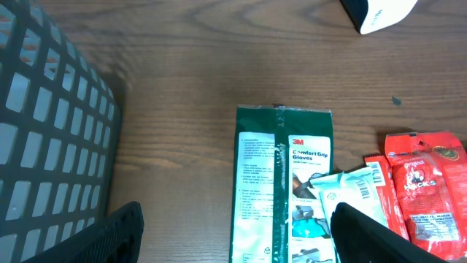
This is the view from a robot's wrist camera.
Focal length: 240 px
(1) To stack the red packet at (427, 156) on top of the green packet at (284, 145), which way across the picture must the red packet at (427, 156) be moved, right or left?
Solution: Left.
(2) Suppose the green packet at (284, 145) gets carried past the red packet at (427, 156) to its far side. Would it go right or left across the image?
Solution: Right.
